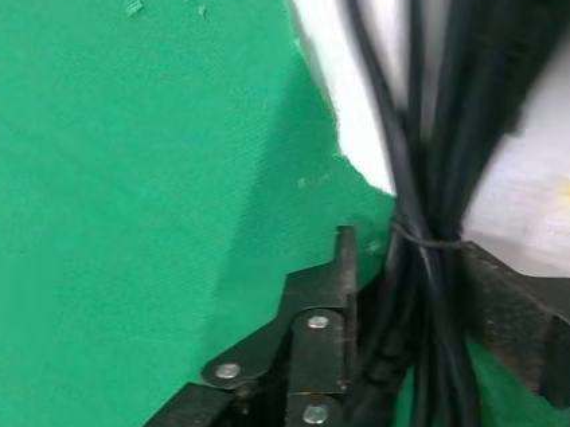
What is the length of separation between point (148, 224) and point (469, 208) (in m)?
0.12

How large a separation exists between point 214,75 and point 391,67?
0.06 m

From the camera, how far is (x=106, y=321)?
0.23 m

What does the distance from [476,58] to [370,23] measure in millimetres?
35

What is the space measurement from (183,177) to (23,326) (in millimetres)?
106

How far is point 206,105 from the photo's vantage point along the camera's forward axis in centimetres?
20.2

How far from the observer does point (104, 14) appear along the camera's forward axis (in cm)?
22.0

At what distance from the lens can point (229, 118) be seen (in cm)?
19.8

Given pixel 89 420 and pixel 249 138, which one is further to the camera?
pixel 89 420

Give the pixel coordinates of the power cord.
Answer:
(441, 117)

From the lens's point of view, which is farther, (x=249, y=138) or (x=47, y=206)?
(x=47, y=206)

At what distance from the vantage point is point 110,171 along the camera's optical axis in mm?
226

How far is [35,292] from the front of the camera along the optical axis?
25.2 cm

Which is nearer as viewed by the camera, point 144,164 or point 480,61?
point 480,61

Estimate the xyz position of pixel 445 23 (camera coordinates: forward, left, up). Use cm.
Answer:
(15.7, -4.4, 5.2)

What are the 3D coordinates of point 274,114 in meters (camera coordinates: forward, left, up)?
(0.190, 0.002, 0.031)

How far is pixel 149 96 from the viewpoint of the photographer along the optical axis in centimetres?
21.3

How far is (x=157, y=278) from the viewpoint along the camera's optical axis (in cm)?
22.0
